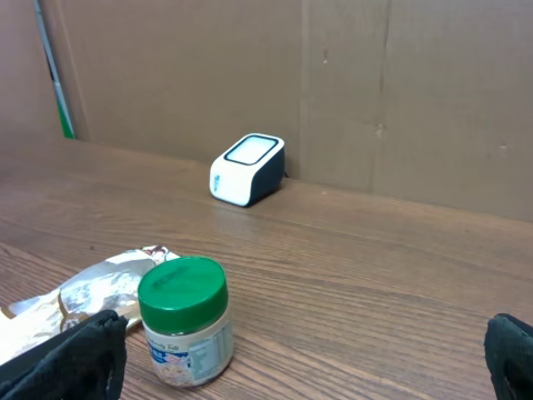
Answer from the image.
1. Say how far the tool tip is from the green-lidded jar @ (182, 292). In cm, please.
Approximately 20.0 cm
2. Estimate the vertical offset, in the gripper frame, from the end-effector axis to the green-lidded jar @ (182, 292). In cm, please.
Down by 10.3 cm
